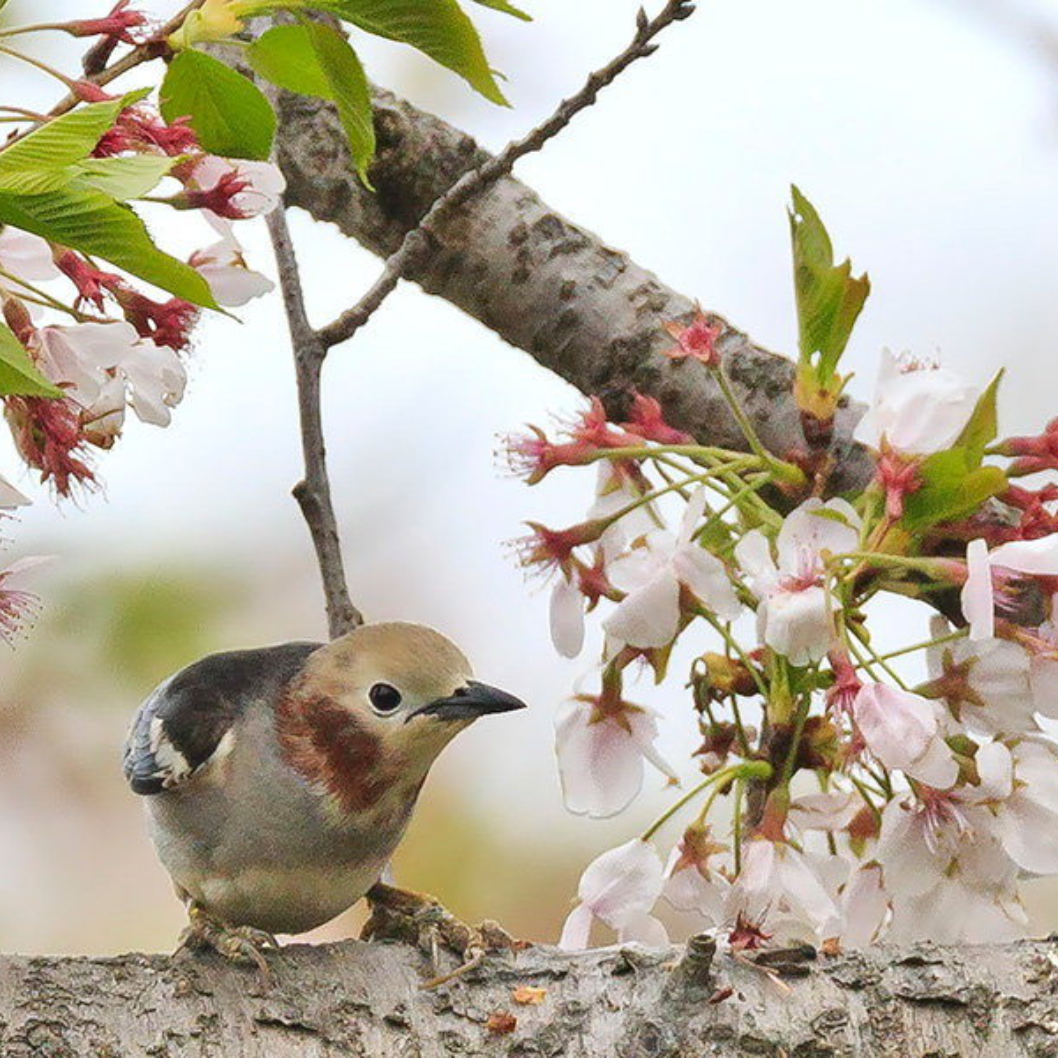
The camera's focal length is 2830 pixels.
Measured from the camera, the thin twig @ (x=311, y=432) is 57 centimetres away.
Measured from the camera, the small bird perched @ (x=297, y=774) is 53 centimetres away.
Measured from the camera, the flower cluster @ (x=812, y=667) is 49 centimetres away.
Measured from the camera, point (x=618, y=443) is 50 centimetres away.
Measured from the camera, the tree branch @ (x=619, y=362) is 61 centimetres away.
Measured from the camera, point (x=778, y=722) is 50 centimetres away.
